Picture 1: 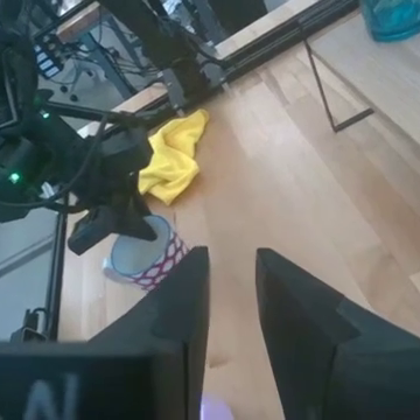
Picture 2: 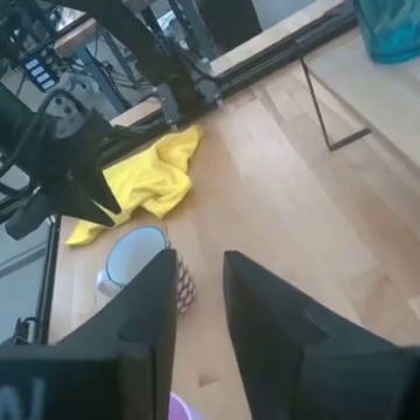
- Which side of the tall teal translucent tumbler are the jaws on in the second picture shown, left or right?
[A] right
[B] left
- [B]
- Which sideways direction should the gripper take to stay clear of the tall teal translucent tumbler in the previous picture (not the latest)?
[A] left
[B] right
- [A]
